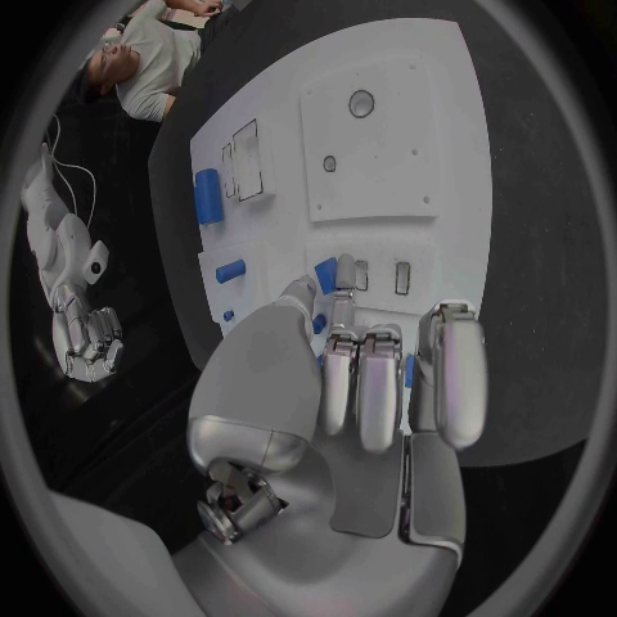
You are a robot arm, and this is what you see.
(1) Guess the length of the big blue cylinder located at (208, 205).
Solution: 5.9cm
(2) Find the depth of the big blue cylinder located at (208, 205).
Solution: 19.2cm
